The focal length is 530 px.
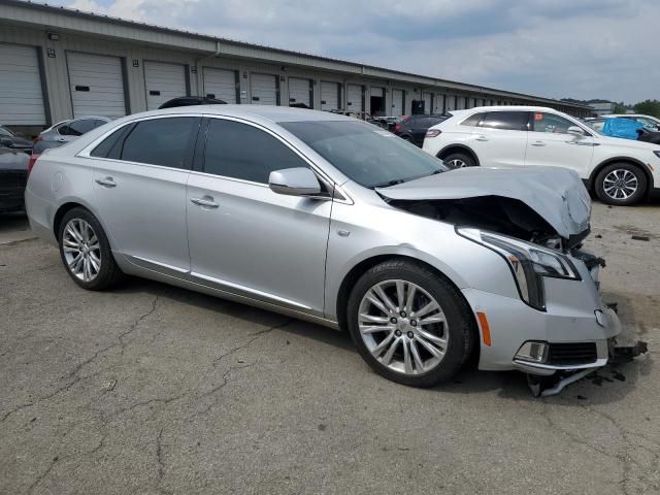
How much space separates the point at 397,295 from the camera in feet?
10.0

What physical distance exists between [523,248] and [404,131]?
1495cm

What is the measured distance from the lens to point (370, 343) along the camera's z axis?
3191 millimetres

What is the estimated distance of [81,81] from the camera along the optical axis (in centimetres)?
1905

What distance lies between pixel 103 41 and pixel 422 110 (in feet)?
99.6

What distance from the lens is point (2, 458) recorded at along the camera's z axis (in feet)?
8.05

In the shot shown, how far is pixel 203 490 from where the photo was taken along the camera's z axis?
227cm

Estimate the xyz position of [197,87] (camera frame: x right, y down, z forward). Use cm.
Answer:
(-588, -712, 2344)

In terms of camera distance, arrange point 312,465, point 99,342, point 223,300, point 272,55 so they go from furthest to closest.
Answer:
point 272,55 → point 223,300 → point 99,342 → point 312,465

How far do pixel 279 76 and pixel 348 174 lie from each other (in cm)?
2611

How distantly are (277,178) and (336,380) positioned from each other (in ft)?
4.15

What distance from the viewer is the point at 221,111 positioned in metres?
3.96

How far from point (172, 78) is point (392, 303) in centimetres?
2202

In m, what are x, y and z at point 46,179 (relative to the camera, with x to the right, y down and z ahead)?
(-2.54, -0.61, 4.74)

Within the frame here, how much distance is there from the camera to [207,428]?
269 cm

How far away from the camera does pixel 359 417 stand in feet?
9.20

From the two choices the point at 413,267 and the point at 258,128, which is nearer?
the point at 413,267

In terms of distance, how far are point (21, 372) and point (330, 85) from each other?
102 ft

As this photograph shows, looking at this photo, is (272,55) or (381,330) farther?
(272,55)

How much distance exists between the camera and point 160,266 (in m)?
4.09

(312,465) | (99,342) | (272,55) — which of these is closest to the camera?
(312,465)

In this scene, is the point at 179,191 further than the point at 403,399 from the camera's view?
Yes

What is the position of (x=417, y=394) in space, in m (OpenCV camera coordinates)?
(0.50, 0.84, 3.02)
